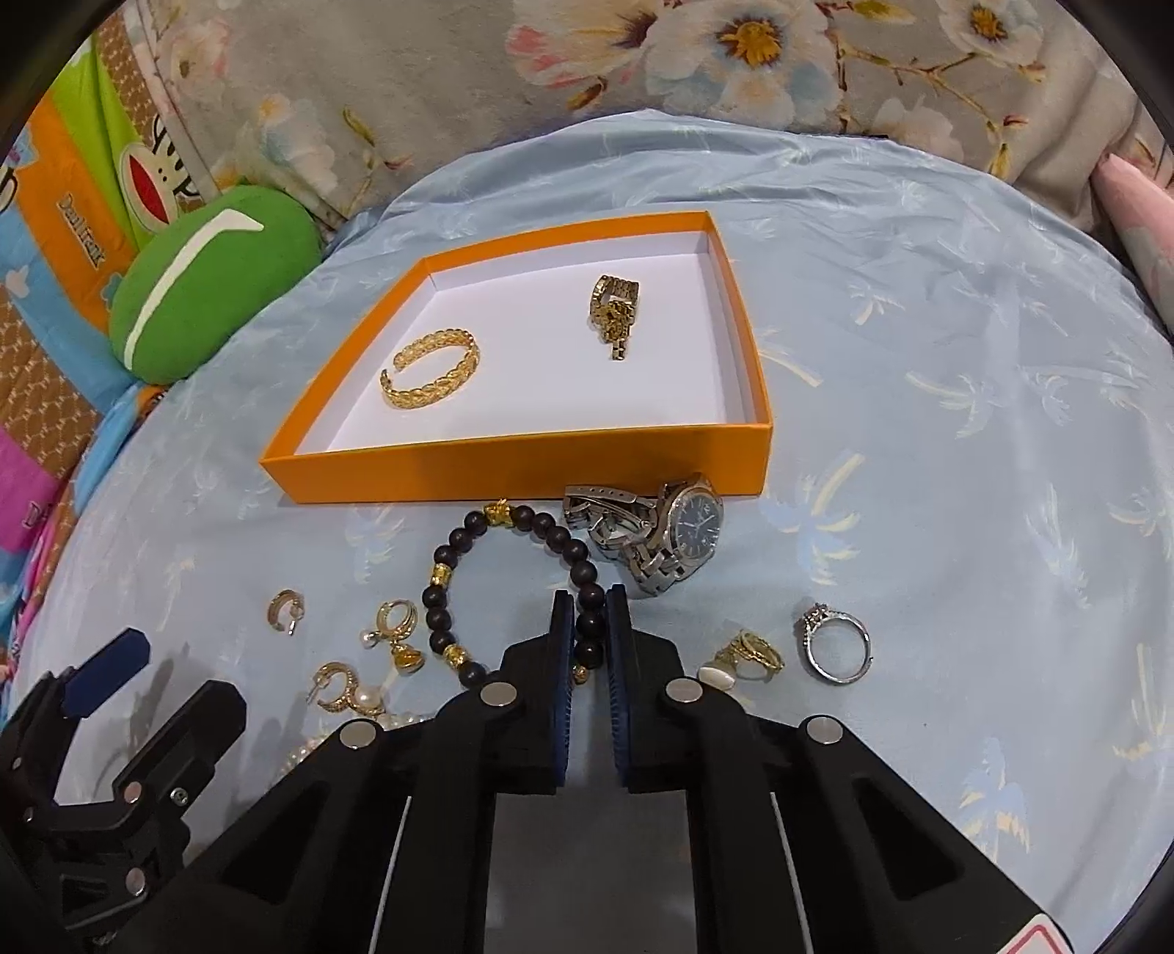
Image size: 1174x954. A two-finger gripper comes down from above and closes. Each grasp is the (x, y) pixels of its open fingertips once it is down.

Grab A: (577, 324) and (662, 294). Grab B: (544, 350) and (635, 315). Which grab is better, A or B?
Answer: A

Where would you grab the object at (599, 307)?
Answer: [[550, 314], [679, 314]]

